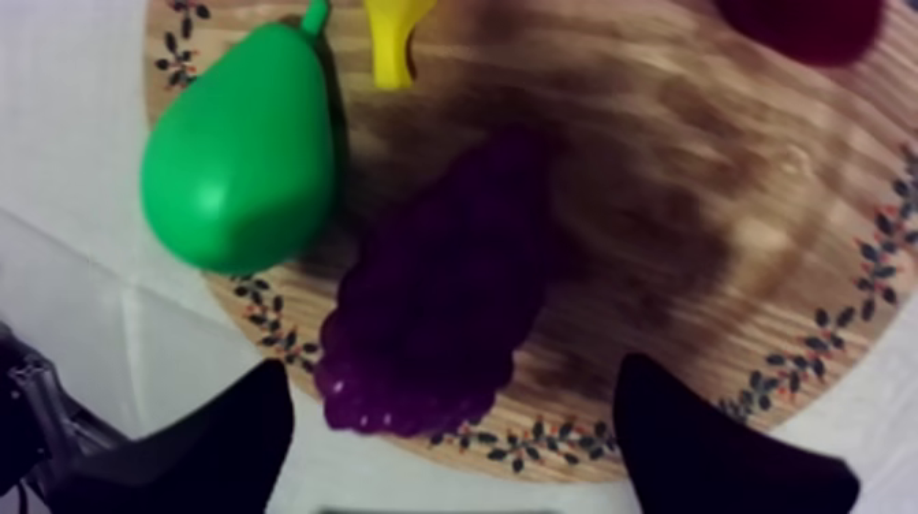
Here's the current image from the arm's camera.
the grapes at (x=437, y=294) how wide
Give it in millimetres. -> The grapes at (x=437, y=294) is roughly 57 millimetres across.
camera to the grapes at (x=437, y=294) distance pls
Give it in millimetres. -> The grapes at (x=437, y=294) appears at a camera distance of 145 millimetres.
Please identify which of the board at (x=682, y=178) and the pear at (x=239, y=149) is nearest the camera. -> Between the board at (x=682, y=178) and the pear at (x=239, y=149), the one that comes first in depth is the pear.
What depth would a depth sensor at the camera report for the banana at (x=388, y=36) in millimetres? -> The estimated depth of the banana at (x=388, y=36) from the camera is 149 millimetres.
